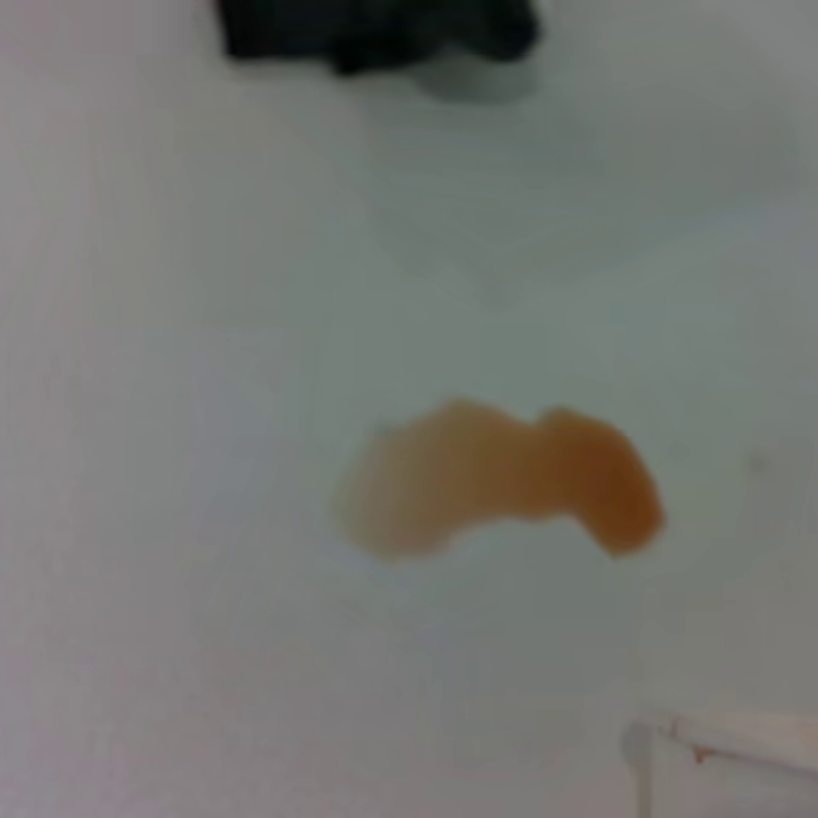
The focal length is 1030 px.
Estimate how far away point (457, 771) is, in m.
0.209
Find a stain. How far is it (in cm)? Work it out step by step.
Pixel: (467, 467)
Edge pixels: (341, 481), (649, 476)
Apparent span = √((649 − 341)² + (481 − 476)²) = 308 px
True span ≈ 7.2 cm
Distance = focal length × true span ÷ apparent span = 1030 × 7.2 ÷ 308 = 24.1 cm
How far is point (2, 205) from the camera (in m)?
0.223
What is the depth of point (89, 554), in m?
0.205
